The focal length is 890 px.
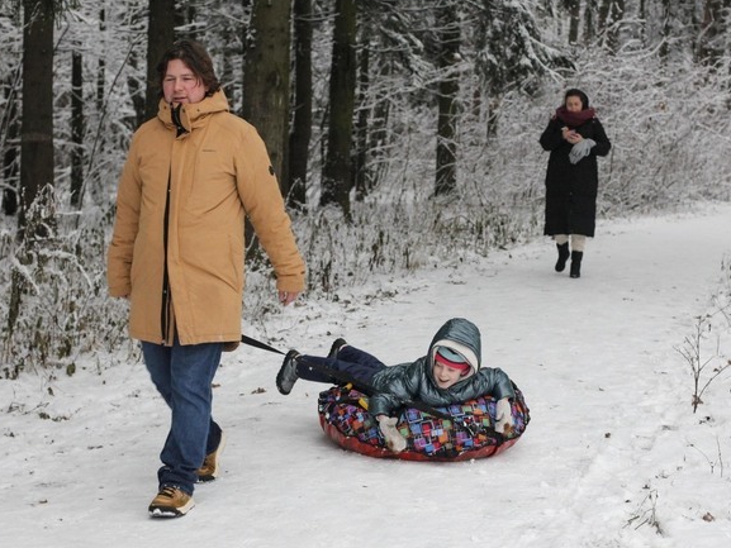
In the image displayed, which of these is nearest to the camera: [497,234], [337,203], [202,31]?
[497,234]

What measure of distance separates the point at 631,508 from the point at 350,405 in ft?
5.21

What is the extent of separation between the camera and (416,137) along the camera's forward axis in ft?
60.8

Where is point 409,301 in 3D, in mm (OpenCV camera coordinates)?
(456, 286, 9121)

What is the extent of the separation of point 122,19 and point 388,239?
43.4ft

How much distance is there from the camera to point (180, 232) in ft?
12.9

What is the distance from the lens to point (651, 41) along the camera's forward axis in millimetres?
35270

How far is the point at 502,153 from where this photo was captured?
17912 mm

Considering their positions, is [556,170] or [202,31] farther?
[202,31]

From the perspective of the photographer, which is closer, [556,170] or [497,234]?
[556,170]

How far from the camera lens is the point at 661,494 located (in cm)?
413

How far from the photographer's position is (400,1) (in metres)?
15.5

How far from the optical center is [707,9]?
2862 centimetres

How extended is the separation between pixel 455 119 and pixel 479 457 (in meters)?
14.1

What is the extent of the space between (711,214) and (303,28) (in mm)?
10063

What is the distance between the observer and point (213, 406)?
5853 mm

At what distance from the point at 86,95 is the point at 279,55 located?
14.8 metres

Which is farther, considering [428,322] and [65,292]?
[428,322]

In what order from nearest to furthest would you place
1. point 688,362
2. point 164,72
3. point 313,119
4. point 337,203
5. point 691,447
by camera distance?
point 164,72 < point 691,447 < point 688,362 < point 337,203 < point 313,119

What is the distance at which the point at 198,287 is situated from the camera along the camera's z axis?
3923mm

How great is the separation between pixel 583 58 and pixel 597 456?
49.9ft

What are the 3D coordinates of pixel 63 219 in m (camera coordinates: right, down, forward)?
(-4.31, -0.78, 12.72)

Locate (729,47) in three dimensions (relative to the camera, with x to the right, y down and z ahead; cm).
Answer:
(1400, -873, 3403)
